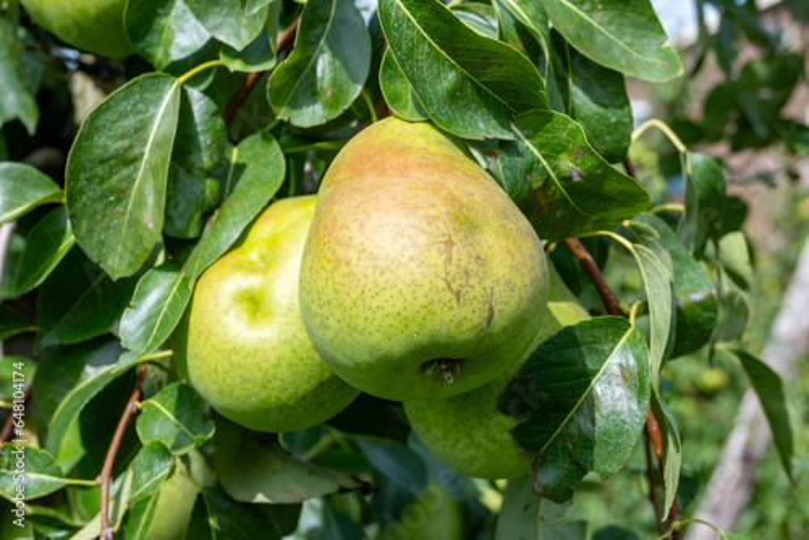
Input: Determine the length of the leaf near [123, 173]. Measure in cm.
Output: 6.5 centimeters
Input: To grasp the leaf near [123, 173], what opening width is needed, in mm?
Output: 33 millimeters
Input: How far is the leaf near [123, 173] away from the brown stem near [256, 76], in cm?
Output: 6.4 centimeters
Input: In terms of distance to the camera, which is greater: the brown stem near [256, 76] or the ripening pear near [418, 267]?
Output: The brown stem
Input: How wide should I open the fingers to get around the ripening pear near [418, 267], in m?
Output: 0.080 meters
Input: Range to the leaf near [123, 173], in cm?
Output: 38.6 centimeters
